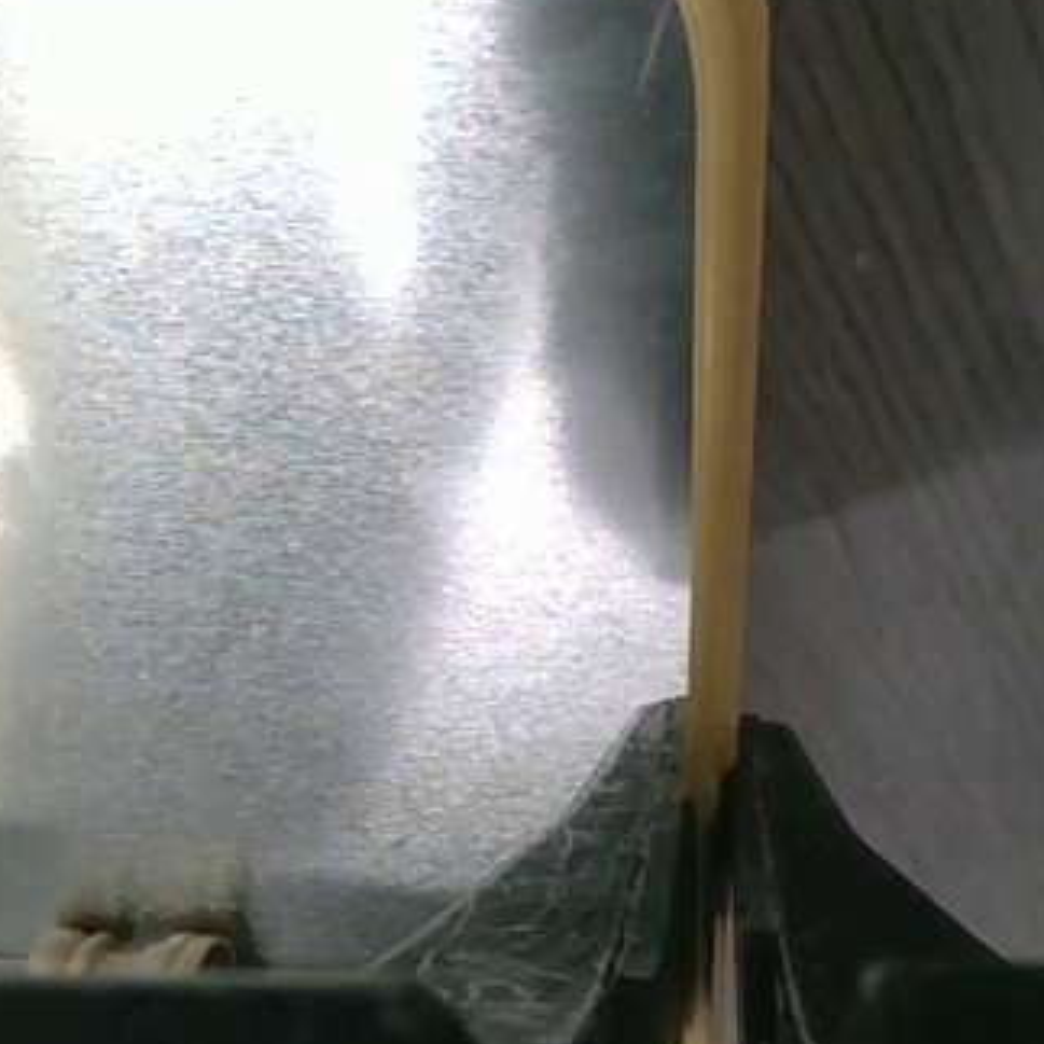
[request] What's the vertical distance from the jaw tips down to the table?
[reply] roughly 0.031 metres
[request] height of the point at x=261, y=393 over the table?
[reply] roughly 0.000 metres
